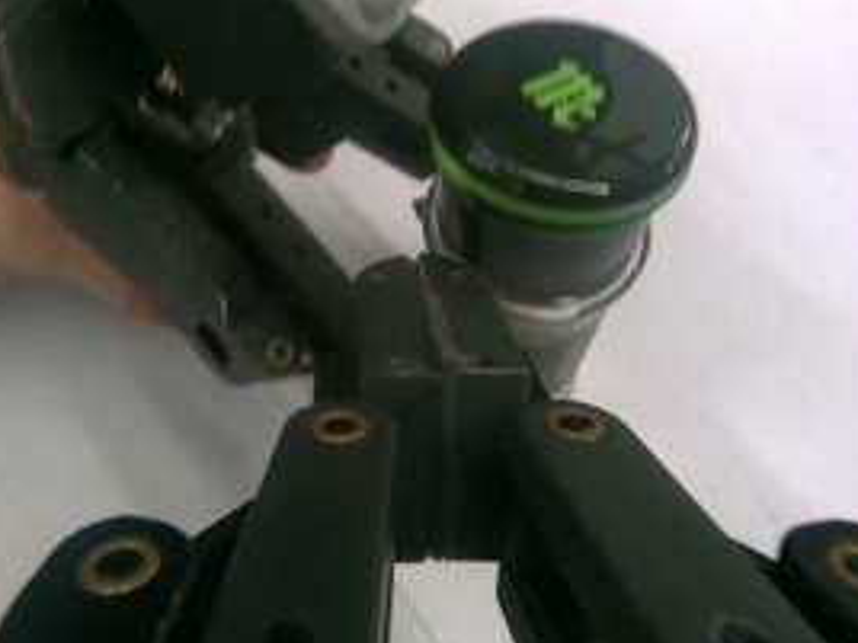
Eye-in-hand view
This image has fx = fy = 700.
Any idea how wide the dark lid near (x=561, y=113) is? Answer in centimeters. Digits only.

3.8

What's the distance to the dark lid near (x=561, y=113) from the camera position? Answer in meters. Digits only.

0.105

